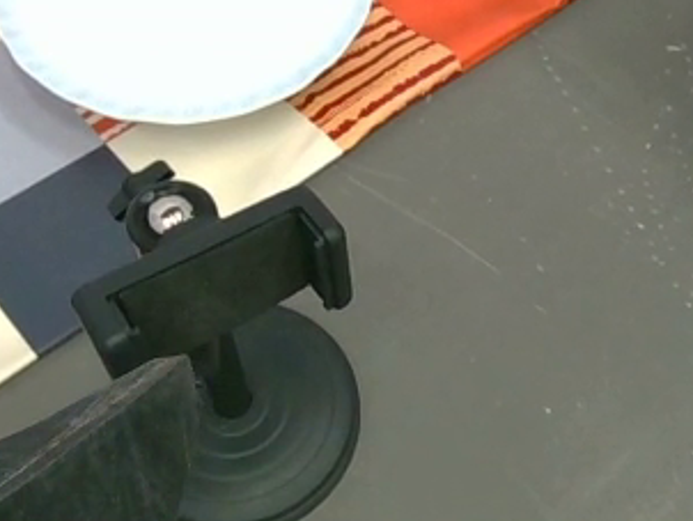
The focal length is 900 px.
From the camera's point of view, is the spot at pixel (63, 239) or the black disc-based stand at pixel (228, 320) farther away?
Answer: I'd go with the spot at pixel (63, 239).
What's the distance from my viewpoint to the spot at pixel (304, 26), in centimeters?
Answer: 50.5 cm, roughly.
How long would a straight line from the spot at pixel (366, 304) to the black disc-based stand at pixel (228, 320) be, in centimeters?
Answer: roughly 19.2 cm
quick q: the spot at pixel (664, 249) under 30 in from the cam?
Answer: yes
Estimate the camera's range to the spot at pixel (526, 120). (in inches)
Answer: Estimated at 20.0 in.
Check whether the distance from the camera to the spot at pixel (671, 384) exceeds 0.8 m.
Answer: no
